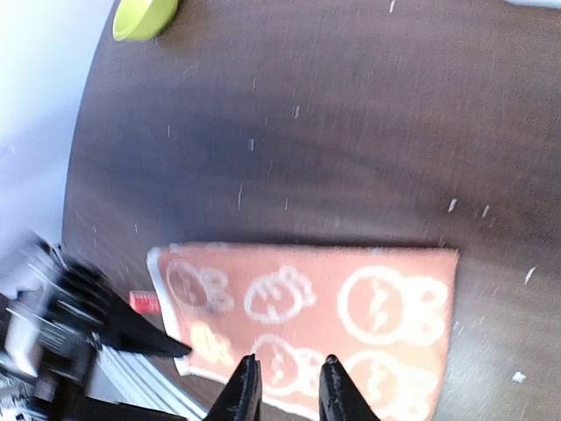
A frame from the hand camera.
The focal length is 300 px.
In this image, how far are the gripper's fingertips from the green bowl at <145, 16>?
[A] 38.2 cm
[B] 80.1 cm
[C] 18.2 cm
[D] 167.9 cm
[A]
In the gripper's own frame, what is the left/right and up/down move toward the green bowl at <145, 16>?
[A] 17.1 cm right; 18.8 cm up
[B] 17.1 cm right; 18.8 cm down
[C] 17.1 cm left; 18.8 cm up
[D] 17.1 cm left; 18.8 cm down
[C]
